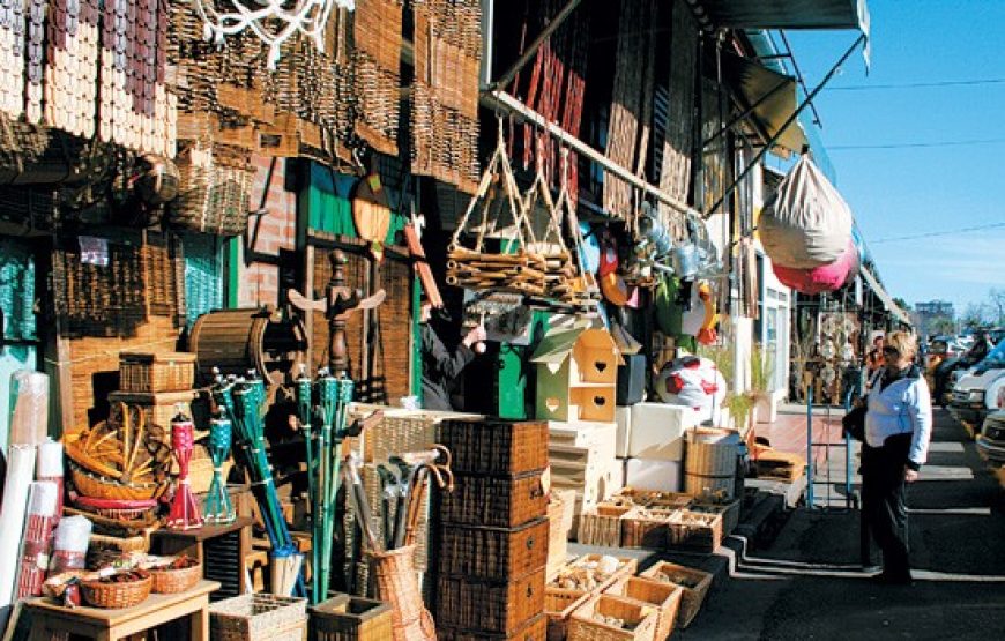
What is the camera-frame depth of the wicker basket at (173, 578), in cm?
391.4
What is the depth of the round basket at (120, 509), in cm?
435.2
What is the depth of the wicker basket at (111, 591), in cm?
366.2
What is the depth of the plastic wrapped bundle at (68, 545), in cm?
404.3
